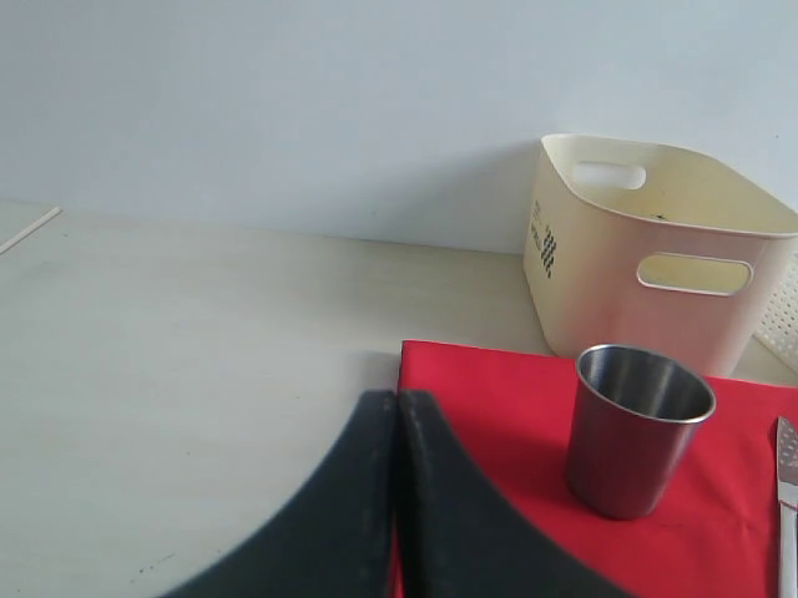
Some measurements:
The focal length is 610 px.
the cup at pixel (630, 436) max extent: 10.0 cm
